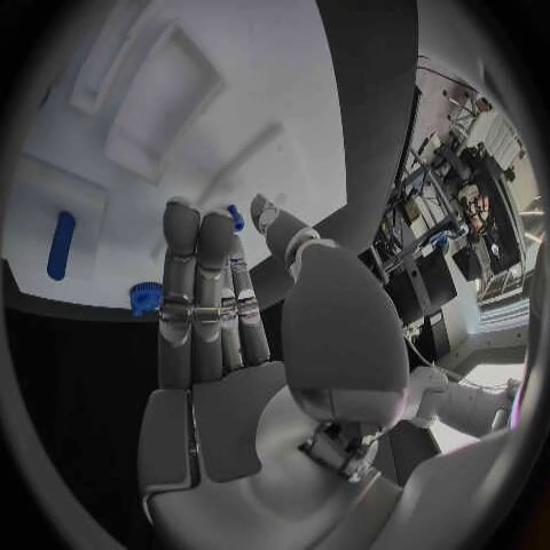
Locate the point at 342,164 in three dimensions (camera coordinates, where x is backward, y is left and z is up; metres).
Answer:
(-0.147, -0.081, 0.100)

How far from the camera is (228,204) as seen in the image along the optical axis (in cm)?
13.9

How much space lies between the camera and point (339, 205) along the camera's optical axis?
8.58 inches

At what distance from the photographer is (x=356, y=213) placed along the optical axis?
26.1 centimetres

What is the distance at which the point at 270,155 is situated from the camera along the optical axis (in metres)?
0.113

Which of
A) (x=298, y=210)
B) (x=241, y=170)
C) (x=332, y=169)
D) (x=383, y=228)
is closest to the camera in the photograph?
(x=241, y=170)

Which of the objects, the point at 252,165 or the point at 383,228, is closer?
the point at 252,165

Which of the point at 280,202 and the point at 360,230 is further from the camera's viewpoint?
the point at 360,230

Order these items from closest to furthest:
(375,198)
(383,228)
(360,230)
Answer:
1. (375,198)
2. (360,230)
3. (383,228)

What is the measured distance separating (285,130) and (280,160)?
0.079 ft

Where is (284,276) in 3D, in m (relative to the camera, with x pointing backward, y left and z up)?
(-0.423, -0.038, -0.006)

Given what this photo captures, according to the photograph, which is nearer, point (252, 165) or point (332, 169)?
point (252, 165)

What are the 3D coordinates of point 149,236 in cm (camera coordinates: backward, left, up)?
(-12.8, 12.6, 3.1)

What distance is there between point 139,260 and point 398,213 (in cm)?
134.0

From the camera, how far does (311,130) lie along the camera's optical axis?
0.345ft

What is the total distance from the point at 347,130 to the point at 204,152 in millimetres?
132

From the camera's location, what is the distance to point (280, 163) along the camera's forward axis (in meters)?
0.123

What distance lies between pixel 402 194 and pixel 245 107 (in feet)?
3.869

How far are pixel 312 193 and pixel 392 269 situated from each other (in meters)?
1.285

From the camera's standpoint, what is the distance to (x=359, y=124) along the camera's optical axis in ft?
0.360

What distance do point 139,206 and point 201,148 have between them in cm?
6.9

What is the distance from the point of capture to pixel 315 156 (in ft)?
0.424

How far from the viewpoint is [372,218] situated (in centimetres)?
30.2
